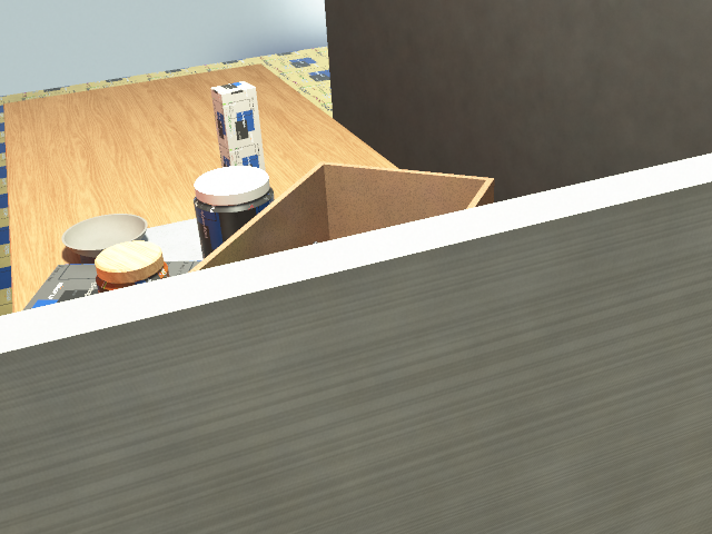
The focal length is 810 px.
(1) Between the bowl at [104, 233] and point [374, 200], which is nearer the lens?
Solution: Point [374, 200], by the look of it.
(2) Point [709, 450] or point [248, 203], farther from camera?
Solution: That's point [248, 203].
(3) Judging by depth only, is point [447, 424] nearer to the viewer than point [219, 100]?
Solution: yes
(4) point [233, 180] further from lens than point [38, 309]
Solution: yes
